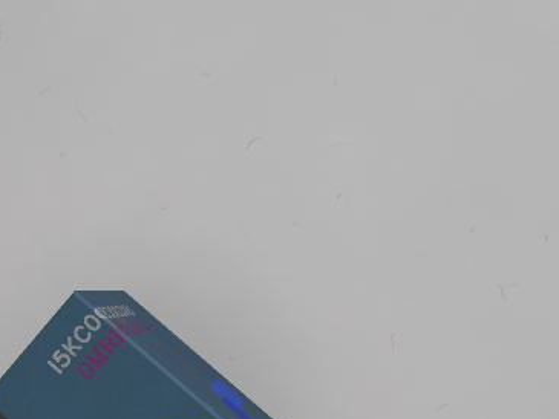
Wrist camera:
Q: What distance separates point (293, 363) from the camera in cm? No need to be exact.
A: ~22 cm
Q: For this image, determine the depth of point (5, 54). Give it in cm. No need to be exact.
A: ~24 cm
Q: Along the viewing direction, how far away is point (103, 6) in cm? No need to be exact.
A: ~24 cm
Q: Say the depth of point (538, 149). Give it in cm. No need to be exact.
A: ~23 cm
